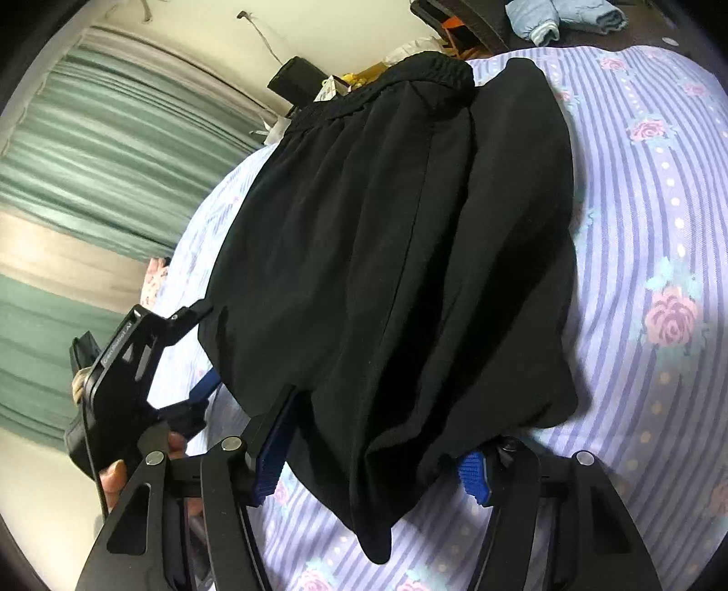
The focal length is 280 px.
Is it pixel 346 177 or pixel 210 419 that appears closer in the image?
pixel 346 177

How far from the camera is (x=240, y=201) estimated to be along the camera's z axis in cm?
39.9

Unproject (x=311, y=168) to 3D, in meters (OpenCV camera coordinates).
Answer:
(-0.043, -0.110, 0.191)

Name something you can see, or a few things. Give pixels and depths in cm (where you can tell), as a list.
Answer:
- lilac rose-striped bedspread (659, 218)
- black box (296, 82): 147.4 cm

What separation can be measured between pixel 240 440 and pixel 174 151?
2.24 m

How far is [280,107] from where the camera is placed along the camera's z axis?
1.82 m

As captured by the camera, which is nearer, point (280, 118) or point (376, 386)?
point (376, 386)

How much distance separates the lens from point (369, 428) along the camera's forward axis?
8.5 cm

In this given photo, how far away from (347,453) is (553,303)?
86mm

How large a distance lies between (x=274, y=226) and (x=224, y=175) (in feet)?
6.74

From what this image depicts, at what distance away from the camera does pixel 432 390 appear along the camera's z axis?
3.13 inches

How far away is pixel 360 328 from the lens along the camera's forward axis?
0.358 ft

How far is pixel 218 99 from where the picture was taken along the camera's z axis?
1.48 m

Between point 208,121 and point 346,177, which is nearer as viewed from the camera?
point 346,177

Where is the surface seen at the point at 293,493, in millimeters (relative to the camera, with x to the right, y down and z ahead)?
(-38, 93, 119)

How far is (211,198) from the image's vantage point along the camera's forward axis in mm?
705

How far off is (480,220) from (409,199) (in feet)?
0.13

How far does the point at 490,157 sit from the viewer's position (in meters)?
0.09
